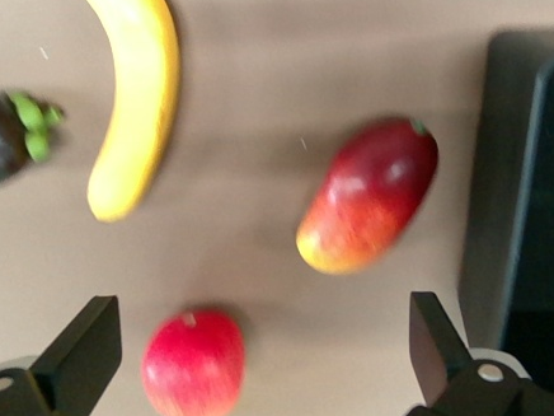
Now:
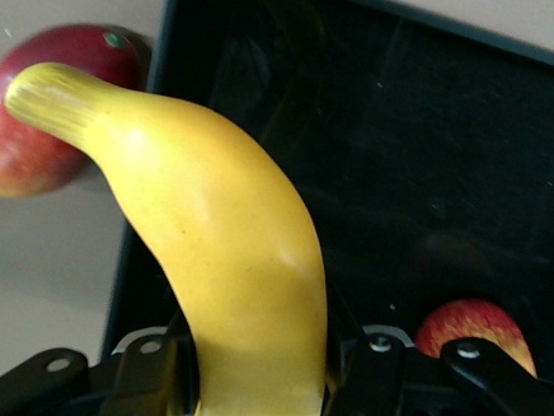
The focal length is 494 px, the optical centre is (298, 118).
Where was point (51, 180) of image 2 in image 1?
[386, 248]
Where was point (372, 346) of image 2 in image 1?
on the gripper
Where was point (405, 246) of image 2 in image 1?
out of view
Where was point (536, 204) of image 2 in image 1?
out of view
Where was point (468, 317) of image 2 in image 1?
out of view
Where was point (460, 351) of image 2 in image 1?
on the gripper
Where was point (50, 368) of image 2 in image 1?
on the gripper
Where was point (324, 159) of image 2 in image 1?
out of view
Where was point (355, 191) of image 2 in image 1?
out of view
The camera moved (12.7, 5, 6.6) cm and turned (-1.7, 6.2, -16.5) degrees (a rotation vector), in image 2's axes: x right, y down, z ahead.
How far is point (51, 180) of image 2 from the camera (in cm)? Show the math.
Match in image 1: (386, 248)
Lens distortion: small
With the camera's turn undone = (386, 248) rotated by (1.7, -6.2, 16.5) degrees = (294, 243)
Shift in x = 294 - 51 = 243 px
Pixels from centre = 294 - 298 = -4 px
Depth = (focal length * move right - pixels from centre * move ahead) / shift = (494 * 12.7 - (-4) * 6.6) / 243 = (6273.8 - (-26.4)) / 243 = 6300.2 / 243 = 25.9 cm
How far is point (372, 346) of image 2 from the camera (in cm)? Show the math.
Match in image 1: it moves with the camera, so can't triangulate
Estimated depth ≈ 11.5 cm
